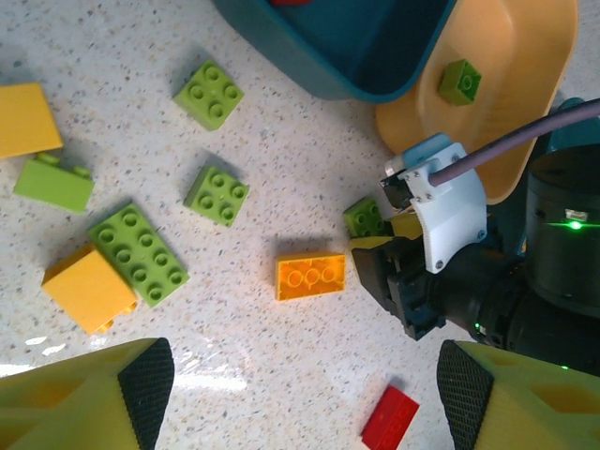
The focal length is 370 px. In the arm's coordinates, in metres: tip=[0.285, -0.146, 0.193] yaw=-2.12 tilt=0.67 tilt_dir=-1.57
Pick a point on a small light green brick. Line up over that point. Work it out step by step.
Small light green brick: pixel (217, 196)
Where the gripper would land: (157, 246)
Offset right in the image ≈ 0.038 m
Offset up in the image ≈ 0.032 m
Image right, in the arm's axes = (cos(yaw), sin(yaw)) = (cos(-2.12), sin(-2.12)) = (-0.522, -0.853)
Image up, in the arm's axes = (-sin(yaw), cos(yaw)) = (0.853, -0.522)
Move = offset right · image right + offset up · image up = 0.038 · (-0.522, -0.853) + 0.032 · (0.853, -0.522) = (0.007, -0.049) m
Target = tip + move = (0.285, -0.146) + (0.007, -0.049) = (0.292, -0.195) m
Distance to move = √(0.007² + (-0.049)²) = 0.049 m
Already lined up (within 0.02 m)? 0.049 ≥ 0.02, so no
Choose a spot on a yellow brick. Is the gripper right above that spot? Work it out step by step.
Yellow brick: pixel (28, 128)
Where the gripper would land: (157, 246)
Offset right in the image ≈ -0.061 m
Offset up in the image ≈ 0.069 m
Image right, in the arm's axes = (cos(yaw), sin(yaw)) = (cos(-2.12), sin(-2.12)) = (-0.522, -0.853)
Image up, in the arm's axes = (-sin(yaw), cos(yaw)) = (0.853, -0.522)
Move = offset right · image right + offset up · image up = -0.061 · (-0.522, -0.853) + 0.069 · (0.853, -0.522) = (0.091, 0.016) m
Target = tip + move = (0.285, -0.146) + (0.091, 0.016) = (0.376, -0.130) m
Distance to move = √(0.091² + 0.016²) = 0.092 m
Lined up (within 0.02 m)? 0.092 ≥ 0.02, so no
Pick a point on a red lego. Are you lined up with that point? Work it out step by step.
Red lego: pixel (386, 427)
Where the gripper would land: (157, 246)
Offset right in the image ≈ 0.203 m
Offset up in the image ≈ -0.204 m
Image right, in the arm's axes = (cos(yaw), sin(yaw)) = (cos(-2.12), sin(-2.12)) = (-0.522, -0.853)
Image up, in the arm's axes = (-sin(yaw), cos(yaw)) = (0.853, -0.522)
Move = offset right · image right + offset up · image up = 0.203 · (-0.522, -0.853) + (-0.204) · (0.853, -0.522) = (-0.280, -0.067) m
Target = tip + move = (0.285, -0.146) + (-0.280, -0.067) = (0.005, -0.213) m
Distance to move = √((-0.280)² + (-0.067)²) = 0.288 m
Lined up (within 0.02 m)? 0.288 ≥ 0.02, so no
